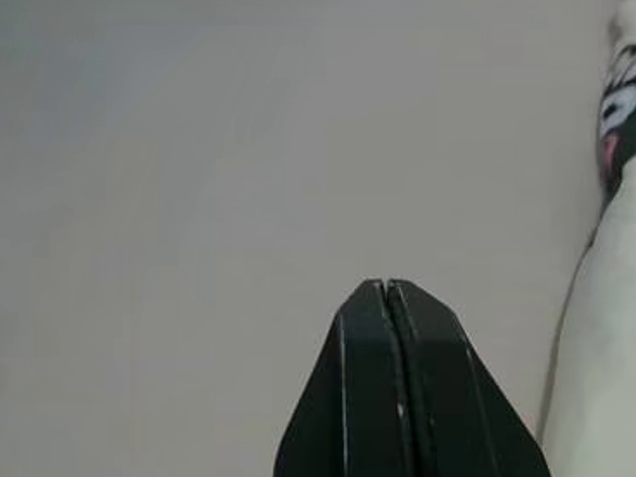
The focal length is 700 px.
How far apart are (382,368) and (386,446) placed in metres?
0.011

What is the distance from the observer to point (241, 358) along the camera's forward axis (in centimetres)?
48.4

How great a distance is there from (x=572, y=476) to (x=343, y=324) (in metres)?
0.302

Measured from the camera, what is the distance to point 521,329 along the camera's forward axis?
1.534 feet

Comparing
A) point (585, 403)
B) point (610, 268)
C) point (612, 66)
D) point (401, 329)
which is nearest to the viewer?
point (401, 329)

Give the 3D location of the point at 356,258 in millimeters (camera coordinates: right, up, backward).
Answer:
(30, -15, -538)

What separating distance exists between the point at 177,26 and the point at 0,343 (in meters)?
0.466

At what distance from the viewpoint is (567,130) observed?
615 mm

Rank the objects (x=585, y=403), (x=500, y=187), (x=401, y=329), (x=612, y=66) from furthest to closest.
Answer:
(x=612, y=66)
(x=500, y=187)
(x=585, y=403)
(x=401, y=329)

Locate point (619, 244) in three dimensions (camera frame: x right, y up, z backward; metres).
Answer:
(0.195, -0.004, -0.451)

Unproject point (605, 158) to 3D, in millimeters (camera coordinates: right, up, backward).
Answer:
(231, 64, -559)

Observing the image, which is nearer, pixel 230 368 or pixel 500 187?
pixel 230 368

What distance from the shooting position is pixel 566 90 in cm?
65.8

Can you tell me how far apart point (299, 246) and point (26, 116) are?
399 millimetres

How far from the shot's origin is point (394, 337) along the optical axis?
3.44 inches

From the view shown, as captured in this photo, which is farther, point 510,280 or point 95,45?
point 95,45

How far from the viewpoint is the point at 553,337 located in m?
0.459

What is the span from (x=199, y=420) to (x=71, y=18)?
64.5 cm

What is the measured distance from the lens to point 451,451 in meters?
0.072

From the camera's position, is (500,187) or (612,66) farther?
(612,66)

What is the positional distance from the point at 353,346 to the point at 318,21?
775mm

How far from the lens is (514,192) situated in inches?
22.22

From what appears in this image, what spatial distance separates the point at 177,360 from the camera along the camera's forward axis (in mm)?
491
